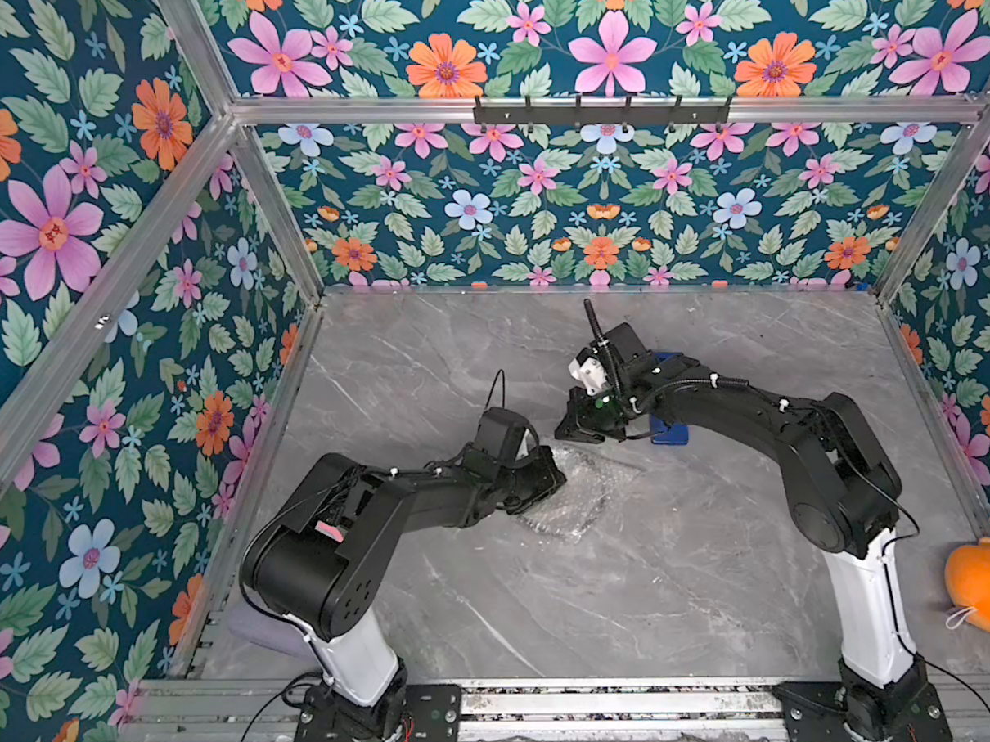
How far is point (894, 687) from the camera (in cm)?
63.7
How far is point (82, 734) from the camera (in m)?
0.69
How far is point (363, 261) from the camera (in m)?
1.21
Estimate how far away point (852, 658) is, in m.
0.66
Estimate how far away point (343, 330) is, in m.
1.17
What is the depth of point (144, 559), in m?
0.80
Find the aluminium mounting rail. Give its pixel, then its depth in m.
(162, 715), 0.771 m
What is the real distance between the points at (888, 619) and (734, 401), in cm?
26.8
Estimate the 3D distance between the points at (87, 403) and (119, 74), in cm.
41.0
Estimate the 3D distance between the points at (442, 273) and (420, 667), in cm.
72.8
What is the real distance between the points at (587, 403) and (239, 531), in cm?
59.2
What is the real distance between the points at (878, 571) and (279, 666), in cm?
74.6
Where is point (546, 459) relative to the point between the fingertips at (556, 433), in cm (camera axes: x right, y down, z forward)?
-1.3, 2.3, -8.8
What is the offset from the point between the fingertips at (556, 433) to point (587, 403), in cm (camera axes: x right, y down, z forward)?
4.6, -5.5, -7.3
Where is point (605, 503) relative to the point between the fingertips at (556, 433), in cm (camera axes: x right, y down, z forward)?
7.5, 10.3, -2.6
